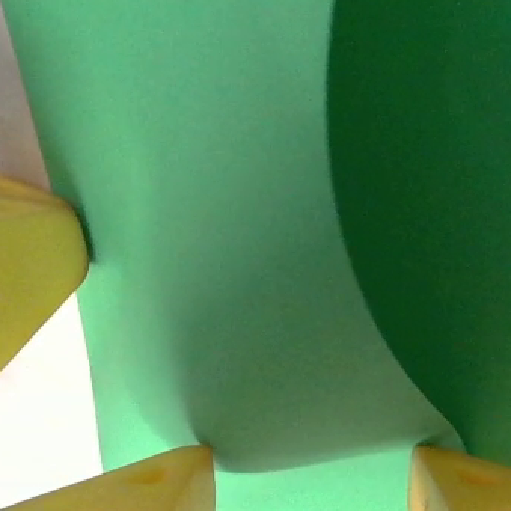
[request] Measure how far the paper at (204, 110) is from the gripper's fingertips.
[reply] Distance is 6.0 cm.
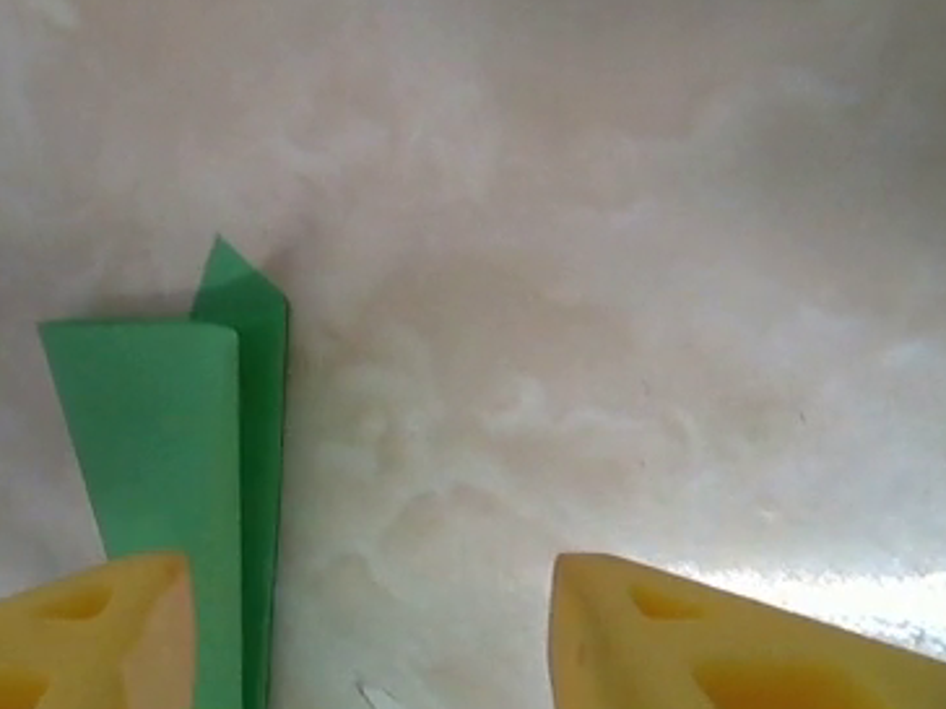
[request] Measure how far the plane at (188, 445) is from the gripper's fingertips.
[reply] Distance is 11.1 cm.
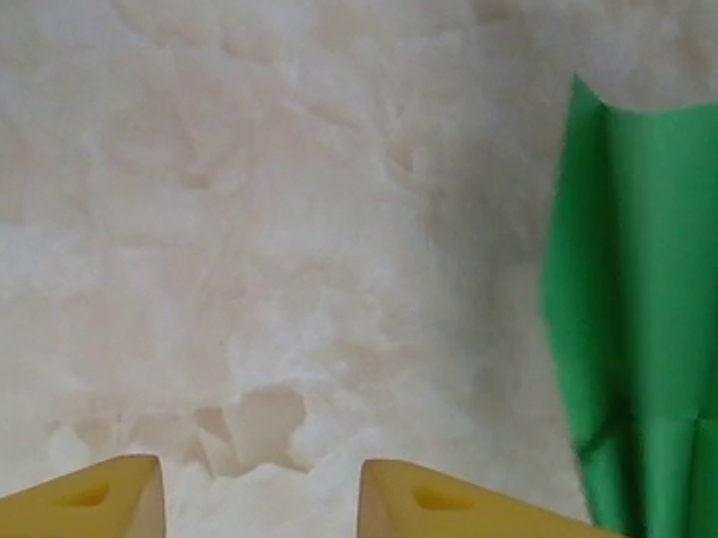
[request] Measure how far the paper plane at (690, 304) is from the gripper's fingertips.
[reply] Distance is 20.1 cm.
